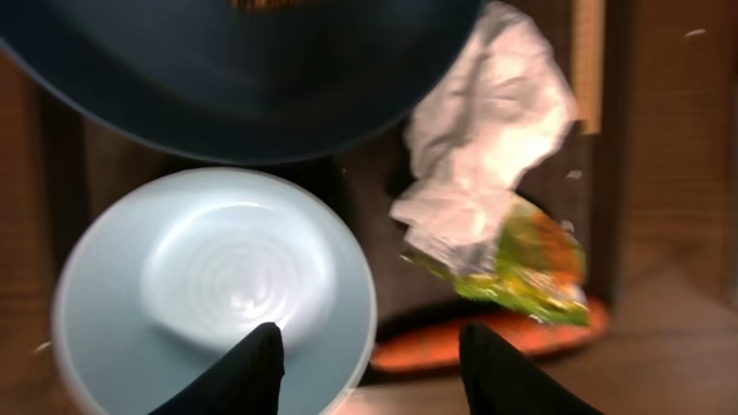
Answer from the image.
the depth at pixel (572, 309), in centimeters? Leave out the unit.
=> 18.8
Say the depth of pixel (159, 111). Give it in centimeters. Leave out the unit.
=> 15.6
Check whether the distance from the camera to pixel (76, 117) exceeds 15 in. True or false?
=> false
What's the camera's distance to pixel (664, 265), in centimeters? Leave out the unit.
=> 24.8
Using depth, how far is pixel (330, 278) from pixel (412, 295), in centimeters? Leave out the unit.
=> 5.0
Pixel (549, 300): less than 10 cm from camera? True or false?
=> false
